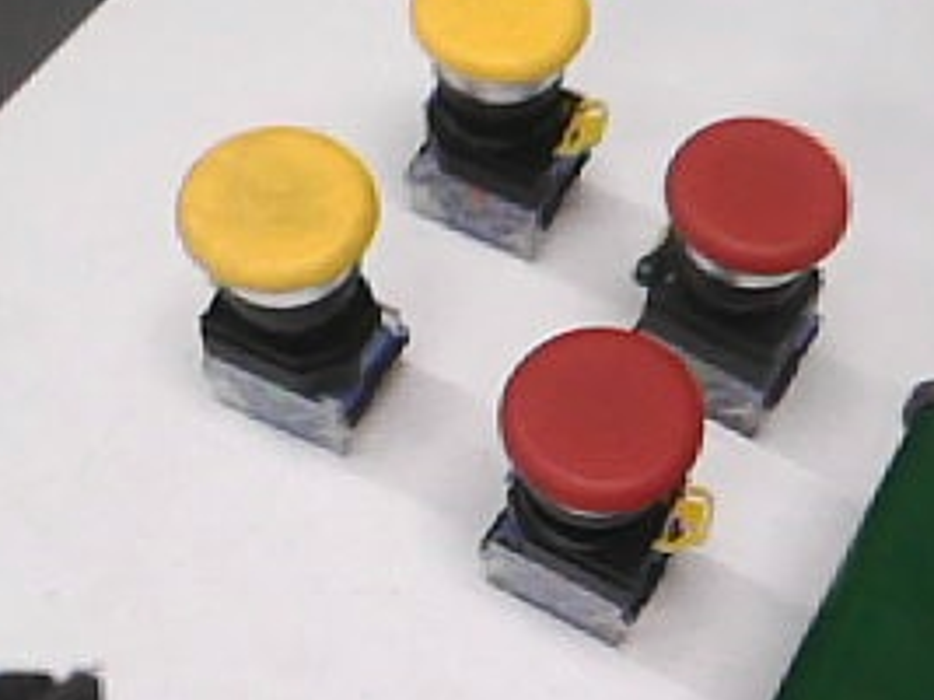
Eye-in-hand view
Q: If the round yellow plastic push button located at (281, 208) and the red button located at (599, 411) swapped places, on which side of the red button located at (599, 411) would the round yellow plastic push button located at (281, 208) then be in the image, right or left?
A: right
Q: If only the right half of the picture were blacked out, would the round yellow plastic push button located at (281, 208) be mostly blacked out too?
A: no
